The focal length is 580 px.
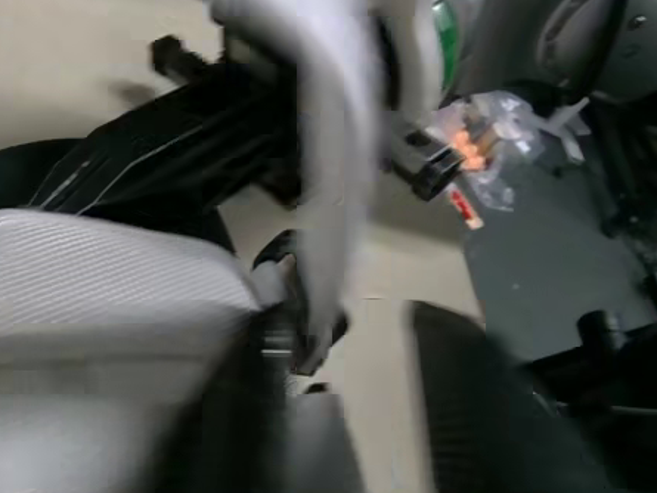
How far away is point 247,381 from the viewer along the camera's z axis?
0.257ft

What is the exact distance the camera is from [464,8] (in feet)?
0.636

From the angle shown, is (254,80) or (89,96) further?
(89,96)

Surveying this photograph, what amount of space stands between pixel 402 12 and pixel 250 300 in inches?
3.91

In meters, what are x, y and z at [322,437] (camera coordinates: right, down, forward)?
(-0.001, 0.031, 0.093)

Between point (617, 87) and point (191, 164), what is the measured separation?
0.190 meters

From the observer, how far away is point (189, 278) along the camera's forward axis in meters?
0.106

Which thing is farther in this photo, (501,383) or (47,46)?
(47,46)

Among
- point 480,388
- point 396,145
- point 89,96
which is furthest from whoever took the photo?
point 89,96

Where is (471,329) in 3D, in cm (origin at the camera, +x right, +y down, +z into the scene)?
(2.1, 1.2, 8.5)

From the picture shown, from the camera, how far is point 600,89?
0.245 metres

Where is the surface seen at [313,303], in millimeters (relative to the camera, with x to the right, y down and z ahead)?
(-2, 9, 93)

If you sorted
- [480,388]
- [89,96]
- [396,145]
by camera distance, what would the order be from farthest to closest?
[89,96] → [396,145] → [480,388]

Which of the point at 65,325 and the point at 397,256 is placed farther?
the point at 397,256

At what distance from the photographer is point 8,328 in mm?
83

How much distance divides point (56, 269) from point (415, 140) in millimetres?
91

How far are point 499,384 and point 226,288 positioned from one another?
0.055 m

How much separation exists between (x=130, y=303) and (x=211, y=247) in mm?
29

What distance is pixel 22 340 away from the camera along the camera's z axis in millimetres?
84

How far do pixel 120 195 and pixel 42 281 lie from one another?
0.138 ft

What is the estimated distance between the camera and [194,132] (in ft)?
0.448

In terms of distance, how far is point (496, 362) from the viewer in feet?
0.255

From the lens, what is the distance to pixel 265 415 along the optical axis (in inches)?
2.80
